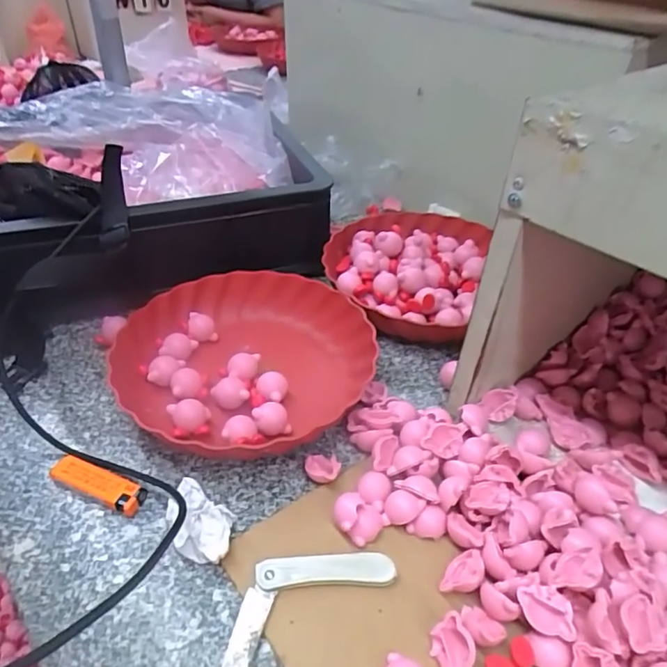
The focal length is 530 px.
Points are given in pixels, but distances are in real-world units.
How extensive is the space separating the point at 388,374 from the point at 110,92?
636mm

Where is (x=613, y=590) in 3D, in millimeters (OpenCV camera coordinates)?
(180, 165, 341)

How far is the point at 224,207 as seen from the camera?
59.1cm

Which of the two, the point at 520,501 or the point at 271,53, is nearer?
the point at 520,501

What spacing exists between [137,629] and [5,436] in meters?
0.230

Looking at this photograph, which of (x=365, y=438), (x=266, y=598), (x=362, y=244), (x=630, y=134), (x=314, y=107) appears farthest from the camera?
(x=314, y=107)

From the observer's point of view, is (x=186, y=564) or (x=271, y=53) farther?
(x=271, y=53)

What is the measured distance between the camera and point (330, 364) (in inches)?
22.10

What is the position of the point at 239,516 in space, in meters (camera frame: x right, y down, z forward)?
(-0.075, 0.145, 0.420)

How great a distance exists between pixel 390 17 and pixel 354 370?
55.5cm

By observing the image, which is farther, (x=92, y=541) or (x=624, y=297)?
(x=624, y=297)

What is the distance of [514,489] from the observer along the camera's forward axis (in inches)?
15.90

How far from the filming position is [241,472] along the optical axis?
451 mm

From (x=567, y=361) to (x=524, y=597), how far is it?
0.248 m

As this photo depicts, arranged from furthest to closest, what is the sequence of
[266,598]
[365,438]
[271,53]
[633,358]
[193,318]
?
[271,53] > [193,318] > [633,358] > [365,438] > [266,598]

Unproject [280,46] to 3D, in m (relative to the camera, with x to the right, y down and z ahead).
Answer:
(-0.163, -0.877, 1.622)

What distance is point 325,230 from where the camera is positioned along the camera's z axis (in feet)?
2.135

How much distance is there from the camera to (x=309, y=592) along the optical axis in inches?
14.43

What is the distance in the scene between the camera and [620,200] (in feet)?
0.981

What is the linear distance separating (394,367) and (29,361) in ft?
1.236

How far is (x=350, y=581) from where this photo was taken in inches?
14.52

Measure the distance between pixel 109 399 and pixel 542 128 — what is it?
0.439 metres

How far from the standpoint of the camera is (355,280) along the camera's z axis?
597 millimetres
